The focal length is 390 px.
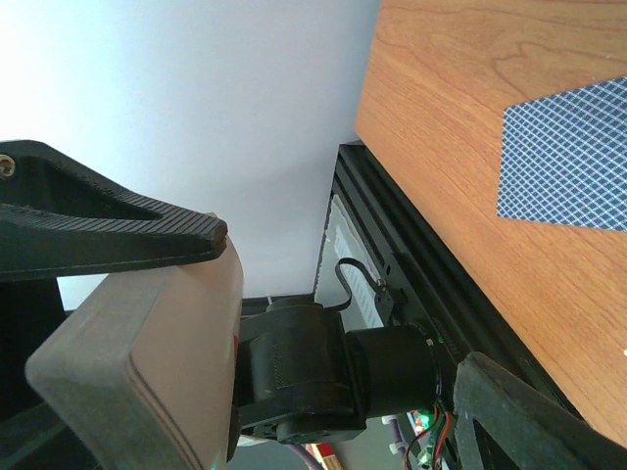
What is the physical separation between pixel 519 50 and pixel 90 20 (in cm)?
38.2

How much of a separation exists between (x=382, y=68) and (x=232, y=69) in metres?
0.167

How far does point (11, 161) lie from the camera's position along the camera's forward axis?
0.335 feet

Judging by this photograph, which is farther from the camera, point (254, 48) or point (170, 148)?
point (170, 148)

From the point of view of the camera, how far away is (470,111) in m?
0.243

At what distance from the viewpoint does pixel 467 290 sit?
0.274 metres

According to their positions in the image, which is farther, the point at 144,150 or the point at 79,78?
the point at 144,150

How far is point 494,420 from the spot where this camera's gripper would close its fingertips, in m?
0.040

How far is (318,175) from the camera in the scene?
1.733ft

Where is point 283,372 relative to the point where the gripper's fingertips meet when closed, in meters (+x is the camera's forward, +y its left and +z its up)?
(0.134, 0.019, -0.049)

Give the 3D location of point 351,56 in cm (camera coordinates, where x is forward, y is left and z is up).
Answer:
(43.6, -4.2, 20.3)

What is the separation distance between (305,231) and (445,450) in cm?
37.0

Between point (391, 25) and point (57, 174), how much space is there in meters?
0.326

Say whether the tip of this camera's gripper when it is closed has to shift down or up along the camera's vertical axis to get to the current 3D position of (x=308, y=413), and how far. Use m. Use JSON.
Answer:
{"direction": "down", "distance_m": 0.070}

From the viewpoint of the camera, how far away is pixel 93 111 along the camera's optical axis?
0.419 m

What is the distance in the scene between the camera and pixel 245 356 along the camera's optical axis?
0.806 feet

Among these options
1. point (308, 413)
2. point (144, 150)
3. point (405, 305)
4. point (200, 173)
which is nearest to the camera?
point (308, 413)

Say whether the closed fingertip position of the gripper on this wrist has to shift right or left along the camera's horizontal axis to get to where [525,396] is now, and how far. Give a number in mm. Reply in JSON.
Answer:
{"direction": "right", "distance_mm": 36}

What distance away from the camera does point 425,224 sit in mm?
325

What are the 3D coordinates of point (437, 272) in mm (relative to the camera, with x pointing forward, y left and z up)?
(304, -98, -30)

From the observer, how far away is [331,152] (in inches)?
20.03

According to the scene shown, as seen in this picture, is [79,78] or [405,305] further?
[79,78]

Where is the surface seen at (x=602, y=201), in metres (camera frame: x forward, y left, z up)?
(0.163, -0.124, 0.014)

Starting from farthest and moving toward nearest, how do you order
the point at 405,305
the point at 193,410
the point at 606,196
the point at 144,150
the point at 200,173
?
the point at 200,173
the point at 144,150
the point at 405,305
the point at 606,196
the point at 193,410

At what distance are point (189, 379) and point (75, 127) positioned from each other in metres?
0.459

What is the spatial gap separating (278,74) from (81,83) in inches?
8.21

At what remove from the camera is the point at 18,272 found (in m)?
0.076
